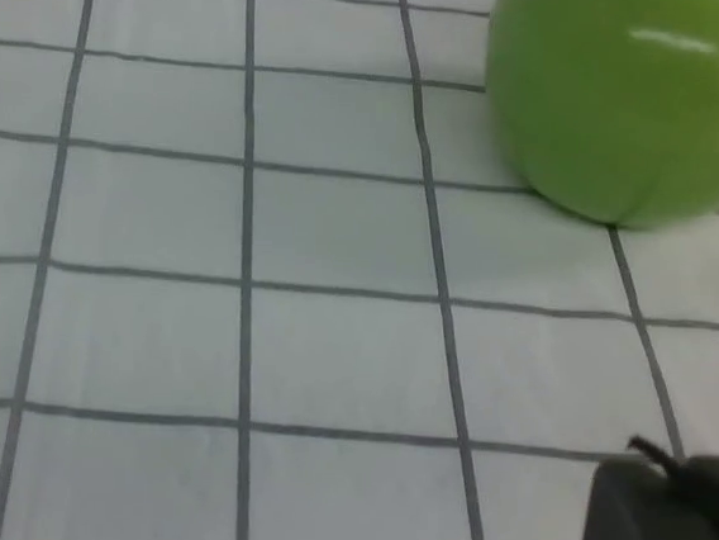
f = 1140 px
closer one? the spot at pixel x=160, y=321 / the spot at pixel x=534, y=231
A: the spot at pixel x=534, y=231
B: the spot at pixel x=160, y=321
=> B: the spot at pixel x=160, y=321
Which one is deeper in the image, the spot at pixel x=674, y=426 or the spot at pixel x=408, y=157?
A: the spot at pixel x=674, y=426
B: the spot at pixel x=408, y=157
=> B: the spot at pixel x=408, y=157
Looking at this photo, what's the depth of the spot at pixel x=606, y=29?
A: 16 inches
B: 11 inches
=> B: 11 inches
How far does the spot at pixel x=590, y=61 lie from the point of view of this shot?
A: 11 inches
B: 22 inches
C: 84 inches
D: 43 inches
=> A: 11 inches
